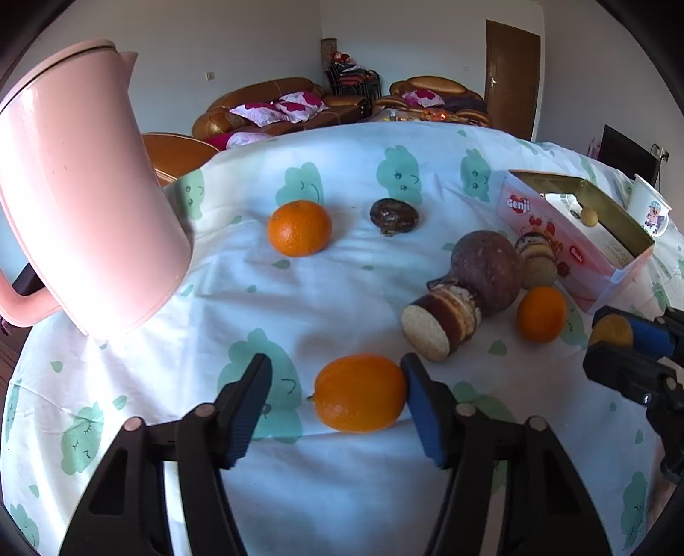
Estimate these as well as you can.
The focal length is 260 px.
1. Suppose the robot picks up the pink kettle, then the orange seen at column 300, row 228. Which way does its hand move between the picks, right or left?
right
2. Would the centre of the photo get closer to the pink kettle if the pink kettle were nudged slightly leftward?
no
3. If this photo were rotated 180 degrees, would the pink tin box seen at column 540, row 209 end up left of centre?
yes
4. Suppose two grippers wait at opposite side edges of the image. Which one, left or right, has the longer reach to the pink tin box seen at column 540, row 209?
left
